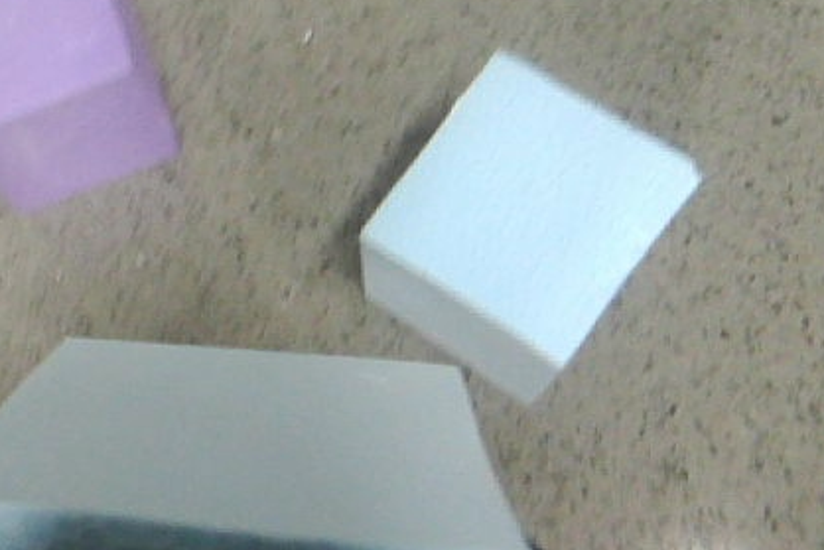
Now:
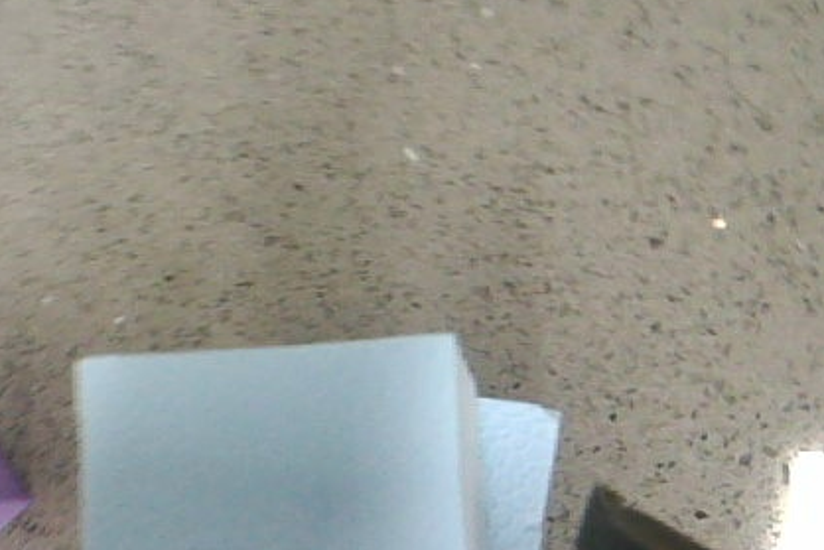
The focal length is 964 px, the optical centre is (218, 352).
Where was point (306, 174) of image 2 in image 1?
out of view
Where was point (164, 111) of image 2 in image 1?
out of view
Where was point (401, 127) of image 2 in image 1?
out of view
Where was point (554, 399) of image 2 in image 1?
hidden
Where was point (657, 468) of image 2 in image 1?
[714, 290]
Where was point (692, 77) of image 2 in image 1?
out of view
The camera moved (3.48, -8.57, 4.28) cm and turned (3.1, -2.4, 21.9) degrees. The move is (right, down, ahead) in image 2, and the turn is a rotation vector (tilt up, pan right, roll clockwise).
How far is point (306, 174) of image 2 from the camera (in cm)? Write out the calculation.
In image 1: out of view, so can't triangulate
Depth ≈ 27.5 cm
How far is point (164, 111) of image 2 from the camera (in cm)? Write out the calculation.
In image 1: out of view, so can't triangulate
Depth ≈ 29.1 cm
